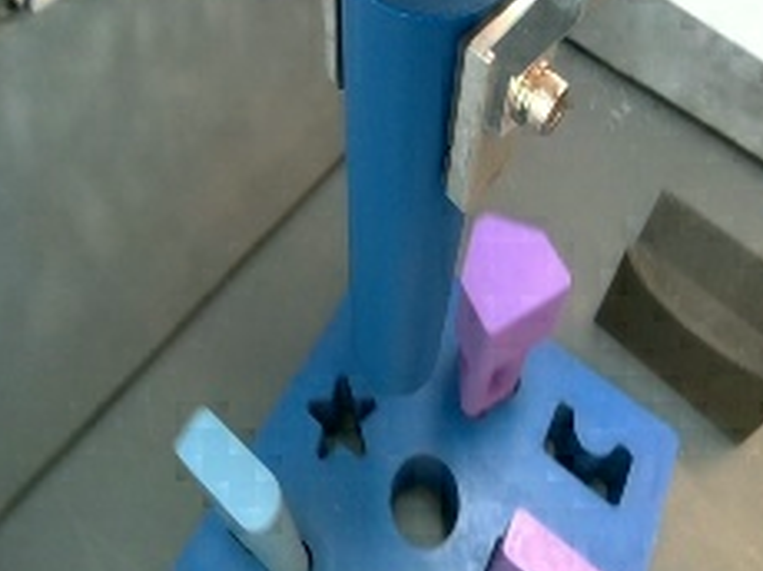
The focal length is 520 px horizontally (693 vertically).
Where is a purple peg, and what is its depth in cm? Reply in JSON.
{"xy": [505, 313], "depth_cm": 26.1}
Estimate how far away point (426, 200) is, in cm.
15.5
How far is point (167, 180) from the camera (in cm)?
42.1
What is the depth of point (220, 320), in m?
0.435
